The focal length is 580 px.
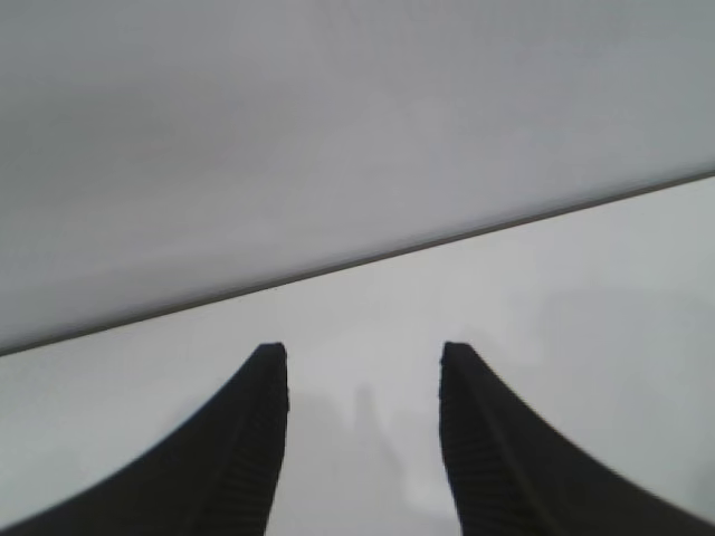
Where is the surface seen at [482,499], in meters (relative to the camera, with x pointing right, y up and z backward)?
(0.018, -0.038, -0.090)

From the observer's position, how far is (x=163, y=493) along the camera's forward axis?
69 millimetres

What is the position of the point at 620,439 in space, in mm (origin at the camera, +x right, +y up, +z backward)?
(119, -87, -271)

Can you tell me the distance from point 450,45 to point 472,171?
0.088 meters

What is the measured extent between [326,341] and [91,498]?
0.221m

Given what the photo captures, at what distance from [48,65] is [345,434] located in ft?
0.632

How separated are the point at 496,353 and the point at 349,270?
85mm

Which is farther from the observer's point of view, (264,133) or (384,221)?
(384,221)

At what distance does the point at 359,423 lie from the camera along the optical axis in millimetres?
273

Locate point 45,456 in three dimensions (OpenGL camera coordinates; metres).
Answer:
(-0.146, -0.093, -0.266)

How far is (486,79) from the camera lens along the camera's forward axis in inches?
8.56

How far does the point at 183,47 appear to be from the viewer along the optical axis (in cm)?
16.8

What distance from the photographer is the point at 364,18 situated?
175 millimetres

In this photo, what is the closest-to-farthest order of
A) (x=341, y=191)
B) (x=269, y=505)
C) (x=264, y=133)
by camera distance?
(x=269, y=505) < (x=264, y=133) < (x=341, y=191)

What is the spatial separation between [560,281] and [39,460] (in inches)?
10.41

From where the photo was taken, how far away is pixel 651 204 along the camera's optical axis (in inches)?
12.56

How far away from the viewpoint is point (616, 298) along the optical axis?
0.298 meters

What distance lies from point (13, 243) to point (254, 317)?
10.9 centimetres

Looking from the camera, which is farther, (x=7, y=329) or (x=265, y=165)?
(x=7, y=329)

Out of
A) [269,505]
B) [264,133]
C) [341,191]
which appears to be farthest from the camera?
[341,191]

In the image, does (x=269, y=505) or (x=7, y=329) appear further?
(x=7, y=329)

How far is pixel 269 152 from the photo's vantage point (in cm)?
22.2

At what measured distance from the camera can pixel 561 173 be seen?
0.301 meters
